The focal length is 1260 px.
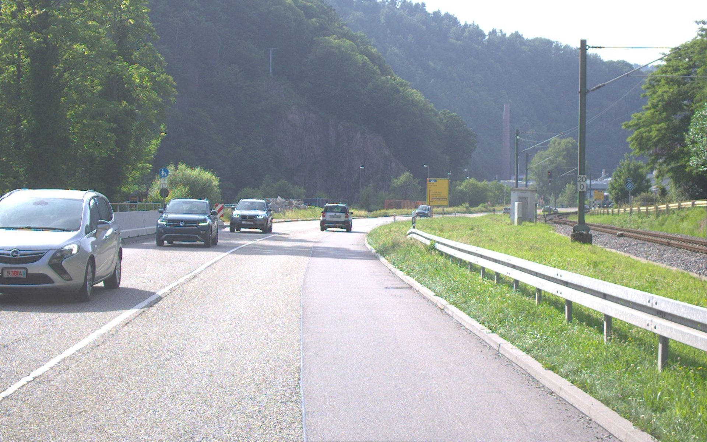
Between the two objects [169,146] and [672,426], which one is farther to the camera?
[169,146]

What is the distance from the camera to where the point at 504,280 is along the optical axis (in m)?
22.0

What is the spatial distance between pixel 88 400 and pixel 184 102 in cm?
6141

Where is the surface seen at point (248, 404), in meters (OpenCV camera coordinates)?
(-0.78, 1.42, 9.58)

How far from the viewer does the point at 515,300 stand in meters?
17.2

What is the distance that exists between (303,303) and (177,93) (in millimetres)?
50547

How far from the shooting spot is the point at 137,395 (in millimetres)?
10034

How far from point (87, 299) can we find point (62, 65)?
134 ft

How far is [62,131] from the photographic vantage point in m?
58.7

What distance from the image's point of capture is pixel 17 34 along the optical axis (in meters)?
54.3

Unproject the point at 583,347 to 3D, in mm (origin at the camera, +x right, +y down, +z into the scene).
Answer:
(2197, 1228, 11952)

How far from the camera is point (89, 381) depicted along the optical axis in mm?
10767

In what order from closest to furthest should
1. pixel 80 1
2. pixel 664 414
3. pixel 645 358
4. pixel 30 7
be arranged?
pixel 664 414, pixel 645 358, pixel 80 1, pixel 30 7

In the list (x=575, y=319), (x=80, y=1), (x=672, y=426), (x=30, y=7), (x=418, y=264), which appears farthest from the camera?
(x=30, y=7)

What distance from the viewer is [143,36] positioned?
69448 millimetres

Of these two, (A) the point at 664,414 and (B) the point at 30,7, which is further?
(B) the point at 30,7

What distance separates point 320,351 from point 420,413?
12.4ft

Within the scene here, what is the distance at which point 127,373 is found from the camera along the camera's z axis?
11.3 m

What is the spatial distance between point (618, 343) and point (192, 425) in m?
4.99

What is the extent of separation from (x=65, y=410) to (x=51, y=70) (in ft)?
165

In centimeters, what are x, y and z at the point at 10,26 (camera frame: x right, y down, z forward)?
(-1490, -825, 5520)

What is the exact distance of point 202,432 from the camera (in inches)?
332
